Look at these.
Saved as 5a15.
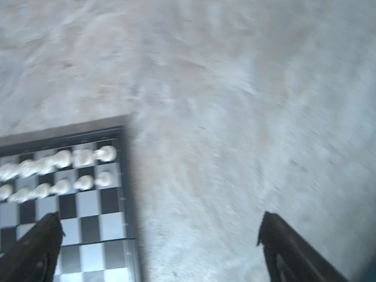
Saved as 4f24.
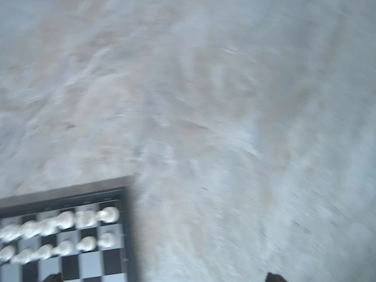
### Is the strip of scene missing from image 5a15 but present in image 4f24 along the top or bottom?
top

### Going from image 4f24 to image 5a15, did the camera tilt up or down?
down

